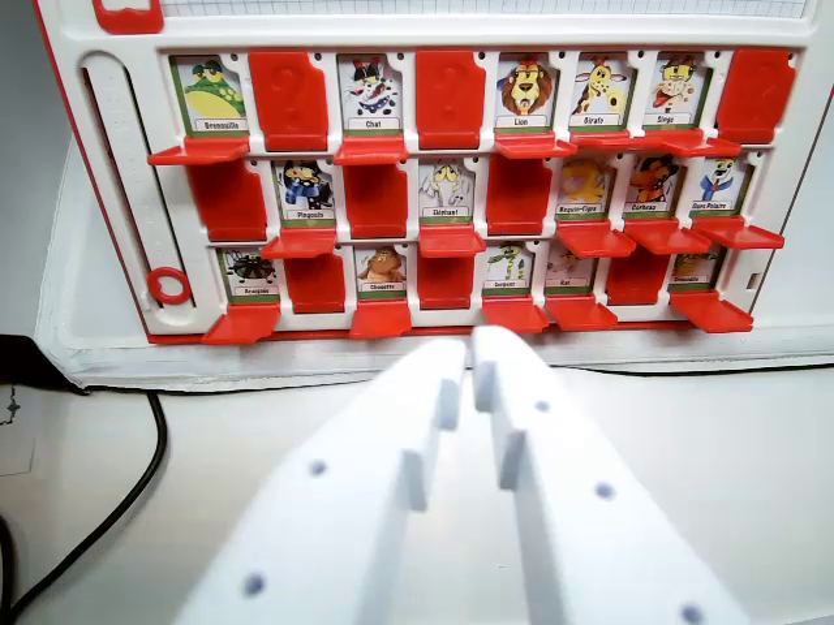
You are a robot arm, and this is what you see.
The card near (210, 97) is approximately 25 millimetres in width.
